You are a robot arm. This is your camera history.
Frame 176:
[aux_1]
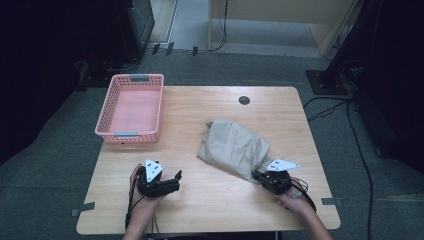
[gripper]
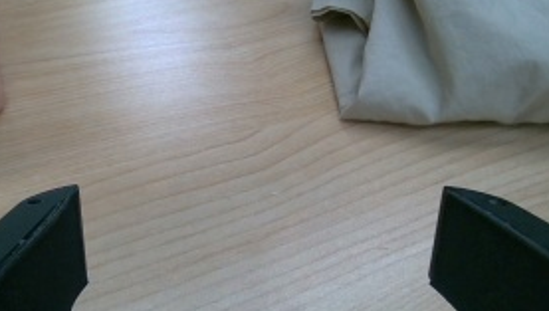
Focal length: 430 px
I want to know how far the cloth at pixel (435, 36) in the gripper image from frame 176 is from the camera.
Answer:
21.4 cm
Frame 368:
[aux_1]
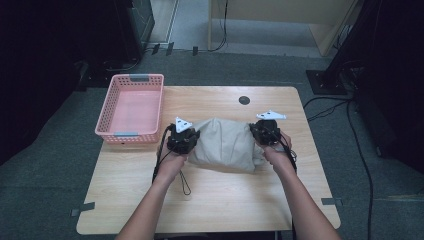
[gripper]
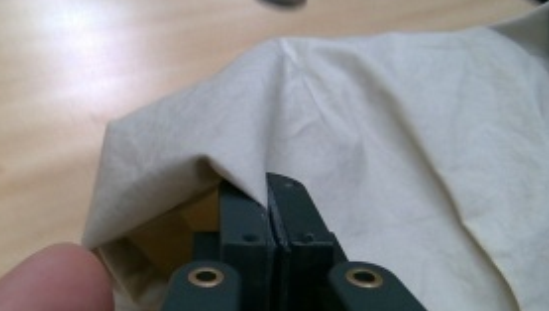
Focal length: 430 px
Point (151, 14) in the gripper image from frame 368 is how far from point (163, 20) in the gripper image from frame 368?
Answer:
1.1 cm
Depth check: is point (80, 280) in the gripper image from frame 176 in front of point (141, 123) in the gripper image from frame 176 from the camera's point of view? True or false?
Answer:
true
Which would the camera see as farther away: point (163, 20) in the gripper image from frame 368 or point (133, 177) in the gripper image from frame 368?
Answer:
point (163, 20) in the gripper image from frame 368
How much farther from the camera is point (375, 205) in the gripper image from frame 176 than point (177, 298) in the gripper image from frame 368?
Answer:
11.4 cm
